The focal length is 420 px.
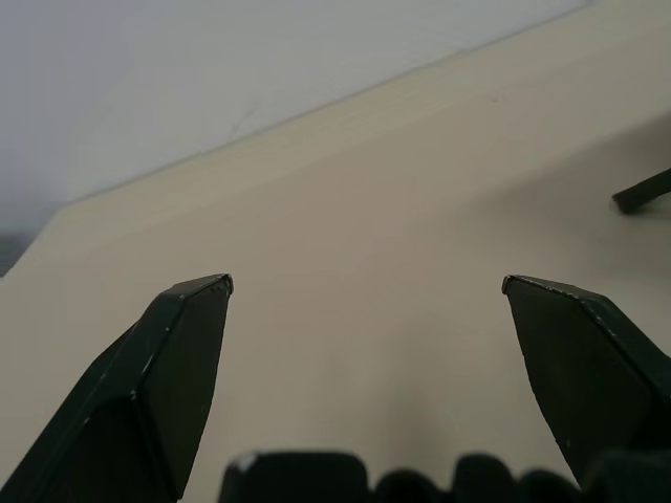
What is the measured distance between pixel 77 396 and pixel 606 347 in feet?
0.265

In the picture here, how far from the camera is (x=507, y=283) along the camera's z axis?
10.4 cm

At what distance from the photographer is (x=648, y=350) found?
0.209 feet

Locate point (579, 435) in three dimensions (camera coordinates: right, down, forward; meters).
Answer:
(0.043, 0.033, 0.073)

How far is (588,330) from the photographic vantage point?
0.232ft

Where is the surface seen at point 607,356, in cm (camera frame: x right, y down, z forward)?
(4.4, 1.7, 6.6)

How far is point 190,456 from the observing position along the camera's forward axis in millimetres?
73

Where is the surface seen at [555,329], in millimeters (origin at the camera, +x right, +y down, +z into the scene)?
(43, 15, 81)

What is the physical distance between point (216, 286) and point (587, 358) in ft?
0.241

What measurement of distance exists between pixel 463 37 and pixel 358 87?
0.141 m

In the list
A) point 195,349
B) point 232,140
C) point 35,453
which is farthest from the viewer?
point 232,140

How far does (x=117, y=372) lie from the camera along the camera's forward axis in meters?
0.060

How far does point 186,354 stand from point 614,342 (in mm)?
71

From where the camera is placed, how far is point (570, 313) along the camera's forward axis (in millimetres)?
76

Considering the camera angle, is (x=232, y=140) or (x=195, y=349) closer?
(x=195, y=349)

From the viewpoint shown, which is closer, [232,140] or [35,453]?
[35,453]

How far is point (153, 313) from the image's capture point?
71 mm

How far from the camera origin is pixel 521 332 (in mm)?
96

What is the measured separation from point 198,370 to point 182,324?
0.012 metres

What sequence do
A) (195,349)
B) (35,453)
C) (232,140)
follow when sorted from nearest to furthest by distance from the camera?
(35,453)
(195,349)
(232,140)

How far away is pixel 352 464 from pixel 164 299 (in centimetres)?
4.4

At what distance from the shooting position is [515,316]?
0.100 metres
